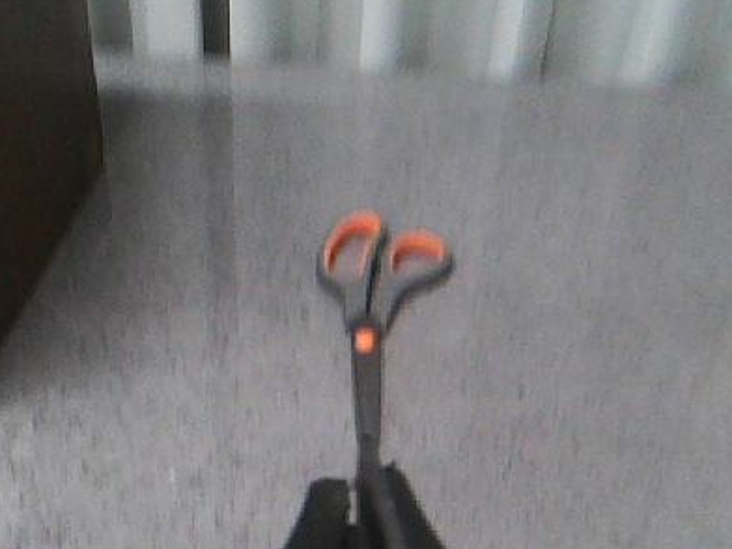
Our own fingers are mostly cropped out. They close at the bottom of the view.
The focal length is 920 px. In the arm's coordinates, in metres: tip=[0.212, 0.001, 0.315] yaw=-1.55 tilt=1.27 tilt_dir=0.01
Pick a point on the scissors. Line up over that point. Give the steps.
Scissors: at (370, 288)
Spot straight below the gripper: below the image
Offset right in the image ≈ 0.016 m
Offset up in the image ≈ 0.335 m
Image right, in the arm's axes = (cos(yaw), sin(yaw)) = (cos(-1.55), sin(-1.55)) = (0.021, -1.000)
Image up, in the arm's axes = (-sin(yaw), cos(yaw)) = (1.000, 0.021)
Move = offset right · image right + offset up · image up = 0.016 · (0.021, -1.000) + 0.335 · (1.000, 0.021) = (0.335, -0.009) m
New position = tip + move = (0.212, 0.001) + (0.335, -0.009) = (0.547, -0.008) m
Length of the move = √(0.335² + (-0.009)²) = 0.335 m
Lined up to begin with (within 0.02 m)? 0.335 ≥ 0.02, so no
